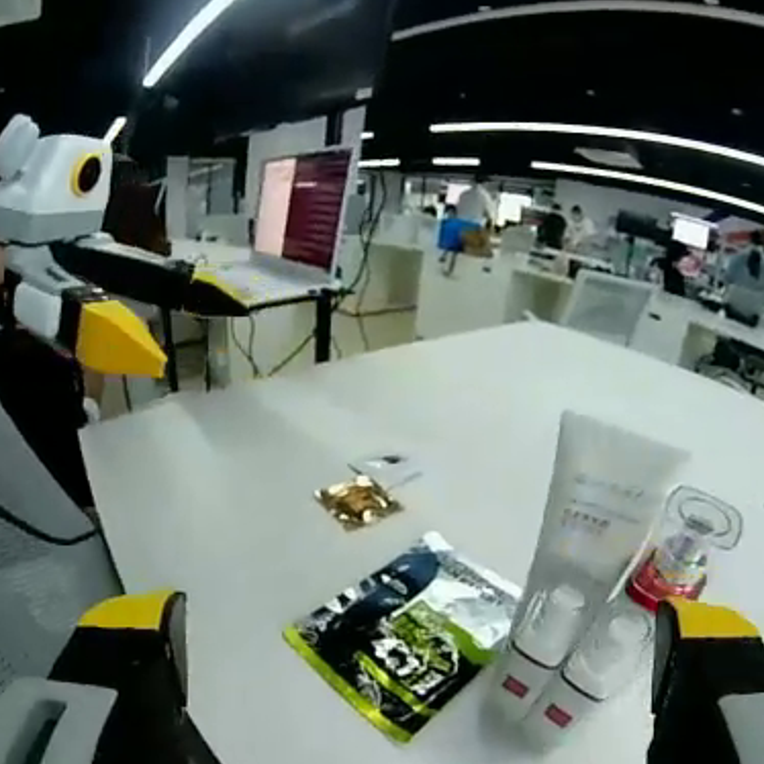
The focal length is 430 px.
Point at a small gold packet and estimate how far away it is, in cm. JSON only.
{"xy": [360, 503], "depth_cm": 40.4}
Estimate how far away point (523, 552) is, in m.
0.36
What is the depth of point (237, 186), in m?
4.27
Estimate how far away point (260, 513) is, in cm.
37.5
